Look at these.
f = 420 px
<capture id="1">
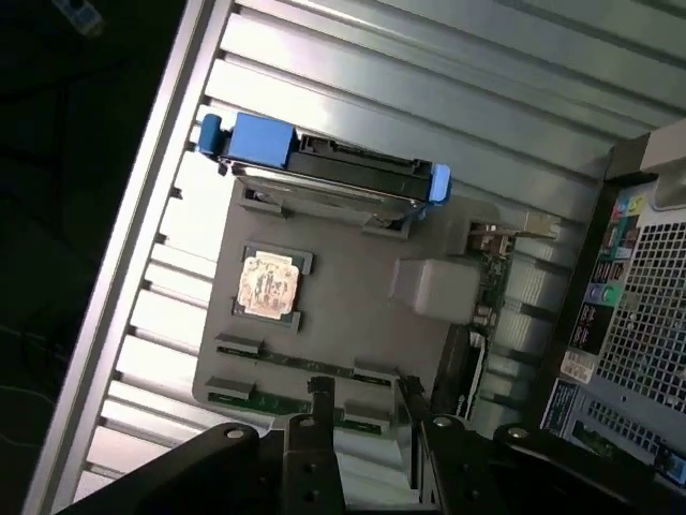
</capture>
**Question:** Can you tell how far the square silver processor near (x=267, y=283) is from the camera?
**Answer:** 32.7 cm

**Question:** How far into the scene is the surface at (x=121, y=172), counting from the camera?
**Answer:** 112.0 cm

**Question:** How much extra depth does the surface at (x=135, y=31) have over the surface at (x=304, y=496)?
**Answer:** 106.9 cm

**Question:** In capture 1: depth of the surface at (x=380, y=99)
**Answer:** 34.8 cm

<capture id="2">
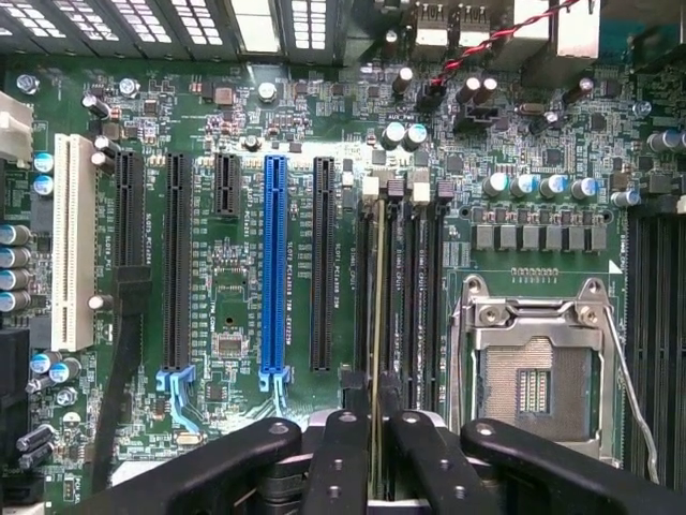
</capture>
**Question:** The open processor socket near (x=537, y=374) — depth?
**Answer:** 18.9 cm

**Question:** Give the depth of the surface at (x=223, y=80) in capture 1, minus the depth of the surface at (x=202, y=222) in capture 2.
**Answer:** 16.2 cm

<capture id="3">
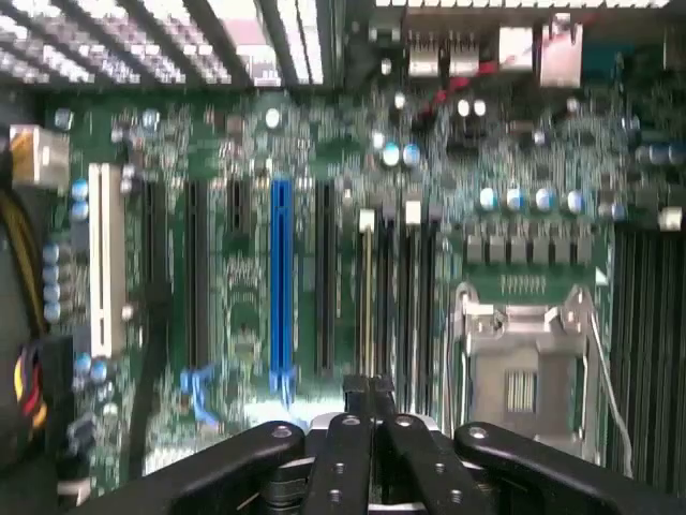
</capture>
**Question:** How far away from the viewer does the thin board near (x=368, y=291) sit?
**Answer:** 20.4 cm

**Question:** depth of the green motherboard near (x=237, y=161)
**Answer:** 20.3 cm

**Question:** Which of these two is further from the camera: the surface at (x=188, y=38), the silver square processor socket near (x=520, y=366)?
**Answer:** the silver square processor socket near (x=520, y=366)

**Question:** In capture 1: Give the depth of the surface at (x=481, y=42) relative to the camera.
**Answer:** 34.9 cm

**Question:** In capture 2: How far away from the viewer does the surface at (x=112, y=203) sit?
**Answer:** 18.1 cm

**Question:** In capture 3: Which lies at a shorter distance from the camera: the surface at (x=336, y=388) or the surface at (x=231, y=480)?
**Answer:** the surface at (x=231, y=480)

